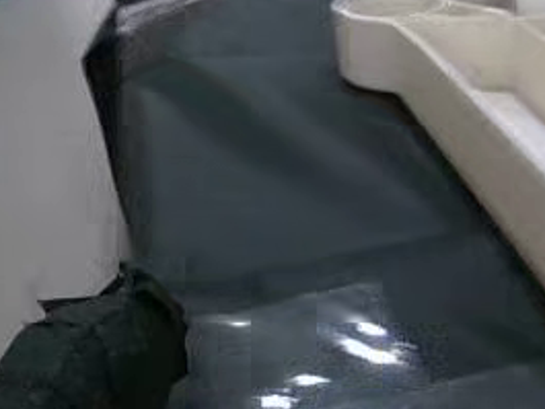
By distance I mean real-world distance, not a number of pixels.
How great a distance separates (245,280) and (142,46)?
236 mm

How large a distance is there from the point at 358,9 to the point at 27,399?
1.057 ft

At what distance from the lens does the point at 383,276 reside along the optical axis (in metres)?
0.238

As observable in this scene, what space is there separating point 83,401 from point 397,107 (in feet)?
0.922

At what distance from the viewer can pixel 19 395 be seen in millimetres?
76

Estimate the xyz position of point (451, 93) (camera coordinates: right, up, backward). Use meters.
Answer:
(0.062, 0.038, -0.287)

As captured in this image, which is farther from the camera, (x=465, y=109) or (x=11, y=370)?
(x=465, y=109)

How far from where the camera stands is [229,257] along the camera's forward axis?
0.841 feet

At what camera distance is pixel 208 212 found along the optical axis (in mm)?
283

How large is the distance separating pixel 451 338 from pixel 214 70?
0.229 m

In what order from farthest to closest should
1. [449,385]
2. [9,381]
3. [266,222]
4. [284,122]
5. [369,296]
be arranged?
[284,122]
[266,222]
[369,296]
[449,385]
[9,381]

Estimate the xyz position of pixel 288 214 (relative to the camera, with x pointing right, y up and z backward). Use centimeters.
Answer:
(0.5, -0.4, -27.6)

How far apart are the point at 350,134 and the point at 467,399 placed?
155mm

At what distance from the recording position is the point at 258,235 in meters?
0.267

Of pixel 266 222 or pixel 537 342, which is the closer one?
pixel 537 342

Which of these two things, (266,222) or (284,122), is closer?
(266,222)

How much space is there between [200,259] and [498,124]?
99 millimetres

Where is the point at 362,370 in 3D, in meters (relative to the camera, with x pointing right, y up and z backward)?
(0.022, -0.041, -0.204)

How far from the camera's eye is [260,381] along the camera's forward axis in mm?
206

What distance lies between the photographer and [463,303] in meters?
0.223

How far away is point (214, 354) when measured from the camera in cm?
21.7

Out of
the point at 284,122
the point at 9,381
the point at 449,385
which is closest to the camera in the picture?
the point at 9,381

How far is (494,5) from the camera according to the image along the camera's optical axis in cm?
35.4
